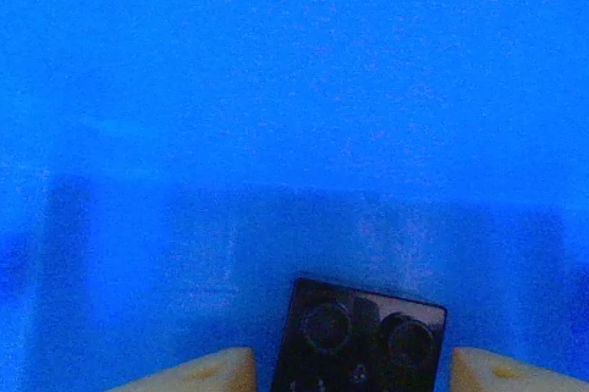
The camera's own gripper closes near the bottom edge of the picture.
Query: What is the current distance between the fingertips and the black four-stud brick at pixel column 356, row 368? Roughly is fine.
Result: 5mm
